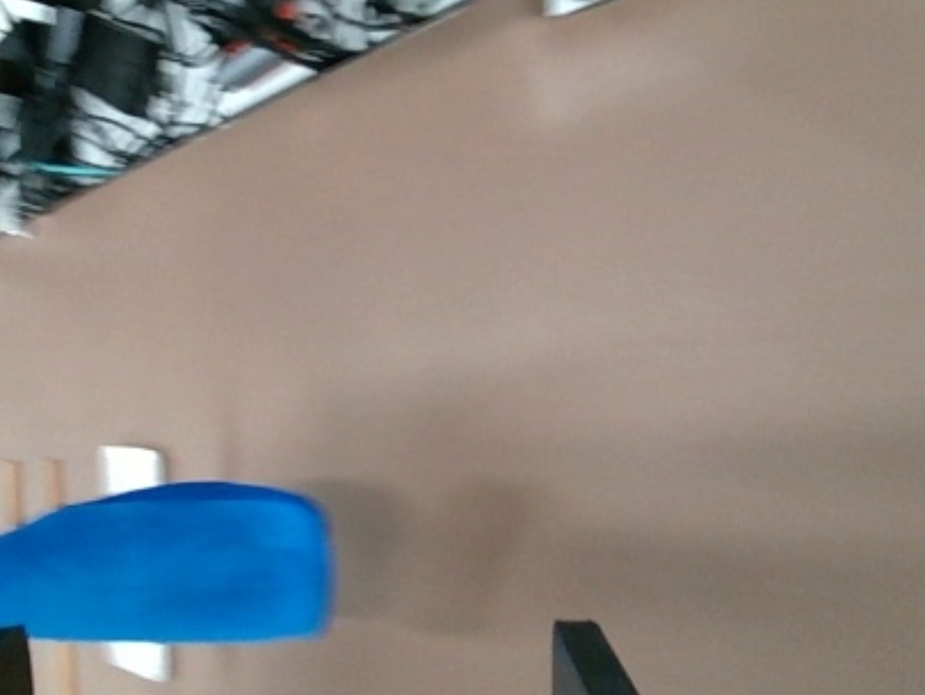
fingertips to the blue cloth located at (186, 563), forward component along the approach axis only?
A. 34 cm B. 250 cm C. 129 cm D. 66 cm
A
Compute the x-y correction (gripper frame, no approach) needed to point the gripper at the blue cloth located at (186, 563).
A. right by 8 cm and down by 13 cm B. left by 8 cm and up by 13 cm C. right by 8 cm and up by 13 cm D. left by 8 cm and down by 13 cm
D
